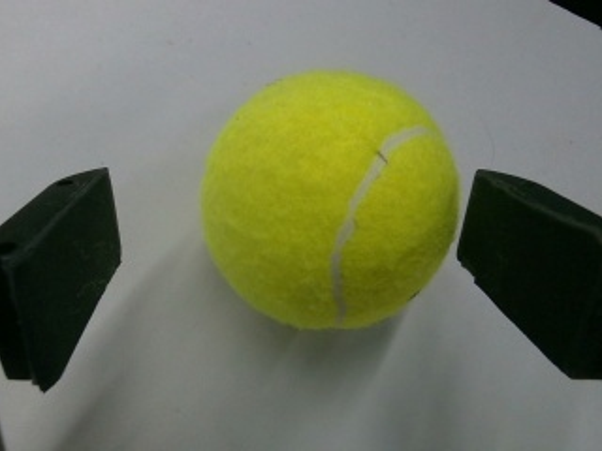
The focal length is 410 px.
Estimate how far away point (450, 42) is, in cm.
21.4
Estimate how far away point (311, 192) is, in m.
0.082
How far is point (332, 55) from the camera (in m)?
0.194
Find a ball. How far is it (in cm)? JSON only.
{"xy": [330, 200], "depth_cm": 8.1}
